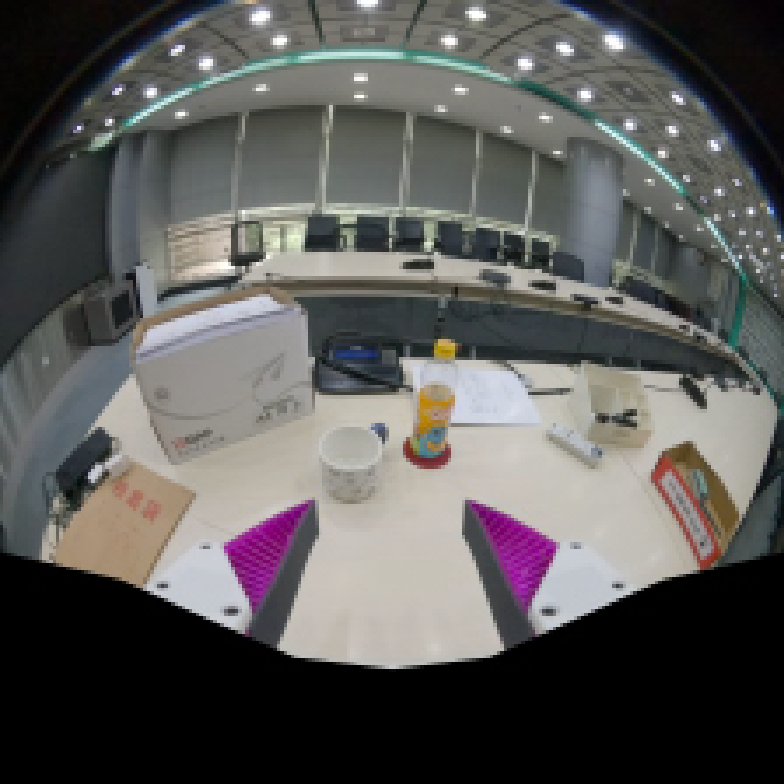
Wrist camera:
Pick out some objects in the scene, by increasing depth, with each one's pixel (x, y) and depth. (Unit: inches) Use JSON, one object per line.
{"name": "white cardboard box", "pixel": [215, 390], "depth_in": 17.4}
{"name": "orange juice bottle", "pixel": [439, 383], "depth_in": 17.6}
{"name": "white cup", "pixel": [348, 456], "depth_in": 19.4}
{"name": "white paper sheet", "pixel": [225, 320], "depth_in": 20.0}
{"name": "white power strip", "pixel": [561, 435], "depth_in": 22.5}
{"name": "beige storage box", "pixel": [610, 390], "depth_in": 24.2}
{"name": "black desk phone", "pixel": [344, 365], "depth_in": 27.1}
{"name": "white paper sheet", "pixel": [484, 397], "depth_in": 27.4}
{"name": "black office chair", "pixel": [568, 267], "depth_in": 116.8}
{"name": "black office chair", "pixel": [323, 232], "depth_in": 156.5}
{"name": "black office chair", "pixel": [246, 239], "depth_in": 156.9}
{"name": "black office chair", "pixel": [372, 232], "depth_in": 160.8}
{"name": "black office chair", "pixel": [449, 232], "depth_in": 180.4}
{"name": "black office chair", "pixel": [407, 236], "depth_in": 181.0}
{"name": "black office chair", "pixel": [488, 243], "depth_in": 196.8}
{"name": "black office chair", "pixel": [512, 243], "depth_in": 202.3}
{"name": "black office chair", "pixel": [540, 253], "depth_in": 214.1}

